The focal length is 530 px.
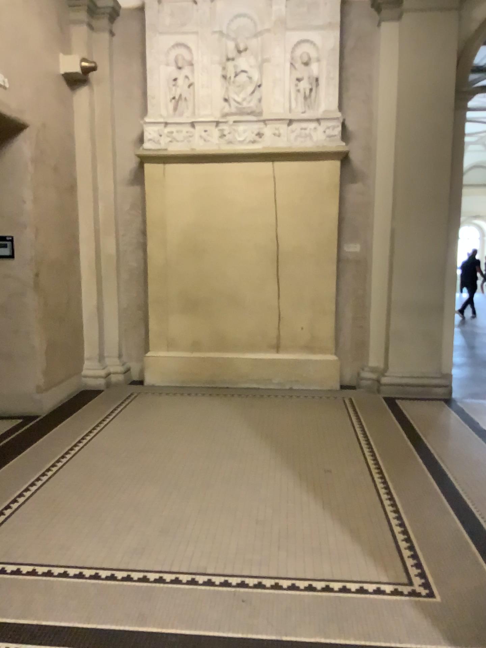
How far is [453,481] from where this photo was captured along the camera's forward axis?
3.62m

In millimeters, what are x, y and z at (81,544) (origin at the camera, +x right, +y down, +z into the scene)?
(-862, 1217, 2850)

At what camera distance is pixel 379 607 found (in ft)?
7.75

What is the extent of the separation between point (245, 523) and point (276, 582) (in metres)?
0.55

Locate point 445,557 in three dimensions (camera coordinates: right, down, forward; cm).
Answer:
(105, 123, 274)

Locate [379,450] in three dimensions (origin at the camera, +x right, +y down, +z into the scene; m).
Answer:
(1.07, 1.04, 4.14)

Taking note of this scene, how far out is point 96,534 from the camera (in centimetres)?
295

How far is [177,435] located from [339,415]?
5.06ft

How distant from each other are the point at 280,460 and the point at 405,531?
1.19 meters

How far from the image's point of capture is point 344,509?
323 centimetres

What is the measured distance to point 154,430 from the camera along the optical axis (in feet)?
15.1

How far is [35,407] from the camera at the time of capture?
4.97 metres

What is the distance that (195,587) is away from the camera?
2510 mm

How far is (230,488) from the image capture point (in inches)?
139

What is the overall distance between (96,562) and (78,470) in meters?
1.17

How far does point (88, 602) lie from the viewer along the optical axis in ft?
7.85
